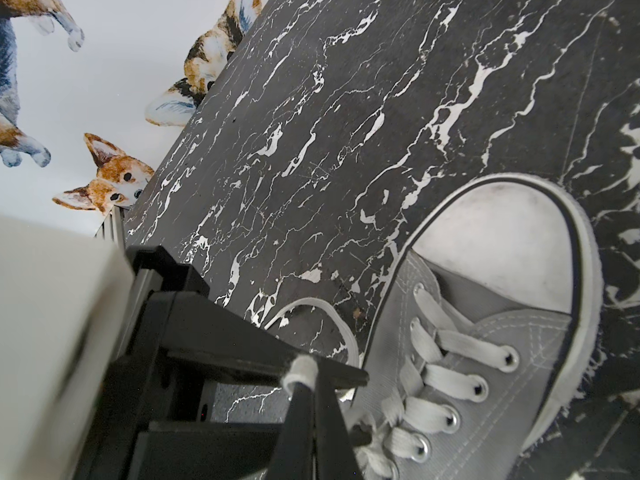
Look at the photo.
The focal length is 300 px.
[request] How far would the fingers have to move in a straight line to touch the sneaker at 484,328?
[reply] About 7.3 cm from the sneaker at 484,328.
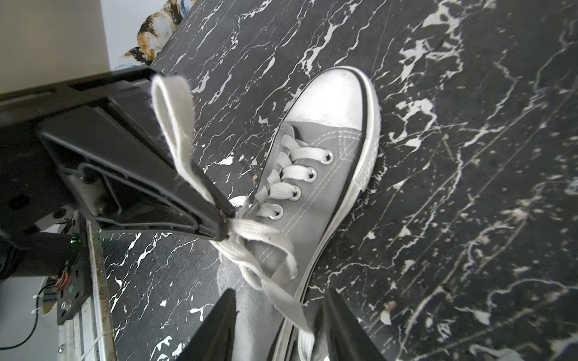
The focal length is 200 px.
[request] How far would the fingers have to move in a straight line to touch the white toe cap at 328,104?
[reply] About 12.2 cm from the white toe cap at 328,104.
